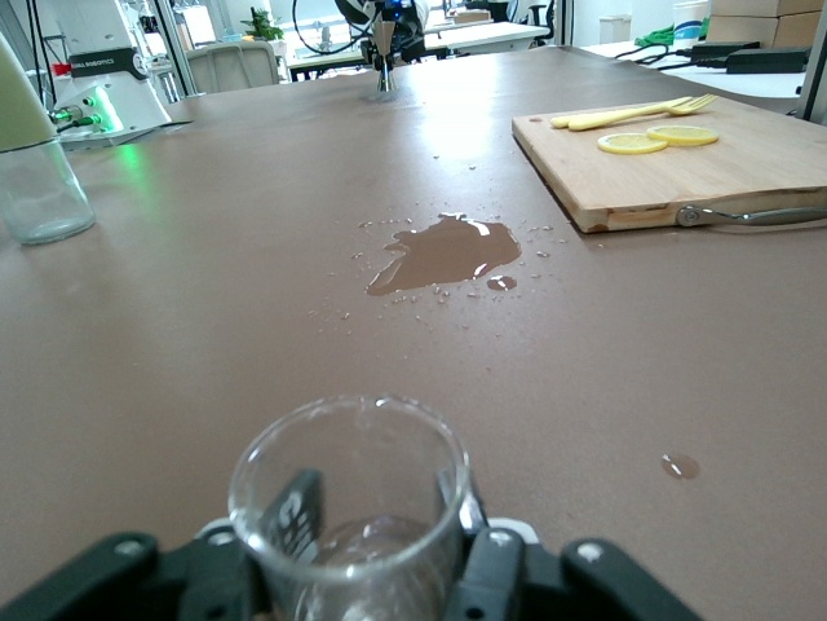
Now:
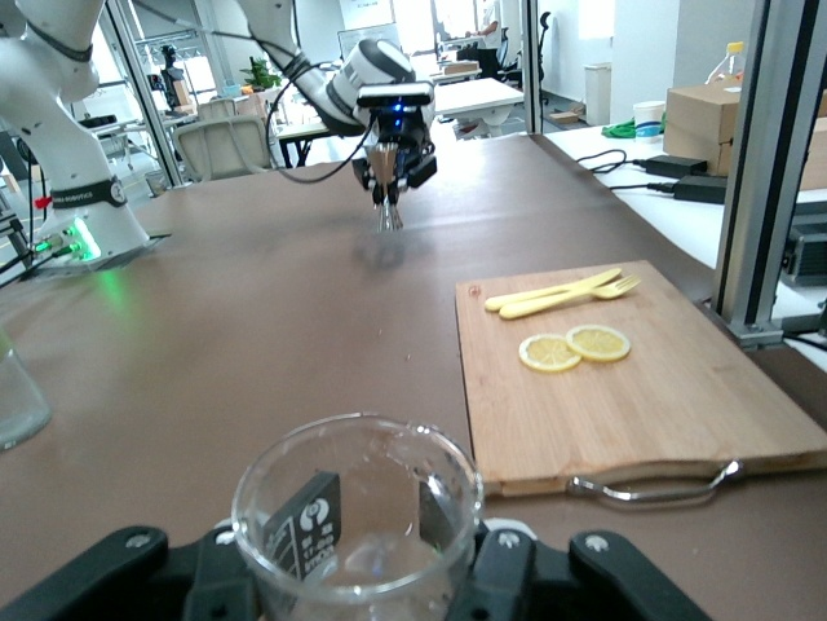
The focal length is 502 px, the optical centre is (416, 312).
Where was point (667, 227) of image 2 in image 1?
[725, 86]
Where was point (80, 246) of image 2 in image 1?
[101, 119]
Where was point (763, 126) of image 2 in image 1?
out of view
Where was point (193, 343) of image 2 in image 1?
[236, 174]
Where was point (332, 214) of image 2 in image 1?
[362, 99]
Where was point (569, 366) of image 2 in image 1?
[655, 148]
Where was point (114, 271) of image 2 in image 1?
[136, 145]
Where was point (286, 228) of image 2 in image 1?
[315, 110]
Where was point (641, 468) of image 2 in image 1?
[757, 199]
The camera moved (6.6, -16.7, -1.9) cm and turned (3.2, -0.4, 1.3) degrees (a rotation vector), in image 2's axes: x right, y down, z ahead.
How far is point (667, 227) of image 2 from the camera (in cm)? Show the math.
In image 1: (725, 86)
Lens distortion: small
Without the rotation = (725, 86) rotated by (-3.2, 0.4, -1.3) degrees = (718, 111)
Parallax in y = 111 - 227 = -116 px
Pixels from centre = 111 - 312 = -201 px
Depth = (focal length × move down - pixels from centre × move ahead) / parallax = (502 × (-16.7) - (-201) × (-1.9)) / (-116) = (-8383.4 - 381.9) / (-116) = -8765.3 / (-116) = 75.6 cm
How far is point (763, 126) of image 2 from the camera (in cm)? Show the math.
In image 1: out of view, so can't triangulate
Estimated depth ≈ 39.6 cm
